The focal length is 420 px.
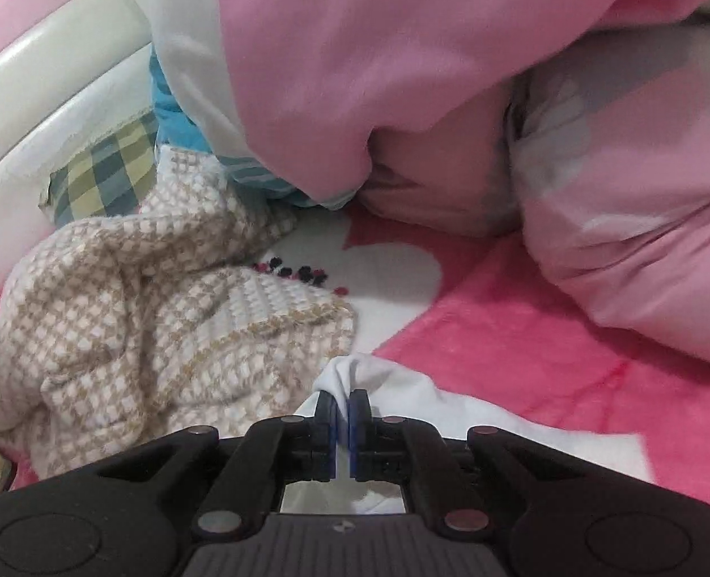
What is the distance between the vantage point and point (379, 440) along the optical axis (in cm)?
9.3

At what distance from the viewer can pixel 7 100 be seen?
21.28 inches

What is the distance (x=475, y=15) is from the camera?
103 millimetres

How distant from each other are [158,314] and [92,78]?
27.13 inches

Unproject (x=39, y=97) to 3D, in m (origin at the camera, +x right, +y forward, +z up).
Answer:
(-0.601, 0.580, 0.371)

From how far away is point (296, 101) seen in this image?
155 millimetres

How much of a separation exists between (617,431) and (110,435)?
0.269m

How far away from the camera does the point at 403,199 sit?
0.860 ft

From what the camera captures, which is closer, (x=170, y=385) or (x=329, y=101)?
(x=329, y=101)

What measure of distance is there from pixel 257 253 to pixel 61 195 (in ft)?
1.598

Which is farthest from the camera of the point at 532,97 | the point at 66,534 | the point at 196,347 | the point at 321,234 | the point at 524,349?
the point at 321,234

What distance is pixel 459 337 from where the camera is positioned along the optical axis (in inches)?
8.26

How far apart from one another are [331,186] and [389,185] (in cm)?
5.1

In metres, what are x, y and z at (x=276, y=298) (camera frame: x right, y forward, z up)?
(-0.047, 0.252, -0.006)

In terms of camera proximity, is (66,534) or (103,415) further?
(103,415)

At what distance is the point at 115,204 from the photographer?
1.767ft

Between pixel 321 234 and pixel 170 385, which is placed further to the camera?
pixel 321 234

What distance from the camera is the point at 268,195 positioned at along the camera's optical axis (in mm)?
308

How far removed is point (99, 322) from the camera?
0.227m

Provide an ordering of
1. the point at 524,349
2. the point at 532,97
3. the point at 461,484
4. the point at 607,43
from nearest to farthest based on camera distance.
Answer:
the point at 461,484 → the point at 607,43 → the point at 532,97 → the point at 524,349

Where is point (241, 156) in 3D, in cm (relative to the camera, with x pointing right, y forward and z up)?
(-6.1, 21.4, 7.1)

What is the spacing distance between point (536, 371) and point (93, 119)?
81.8 cm

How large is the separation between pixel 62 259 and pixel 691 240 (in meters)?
0.332
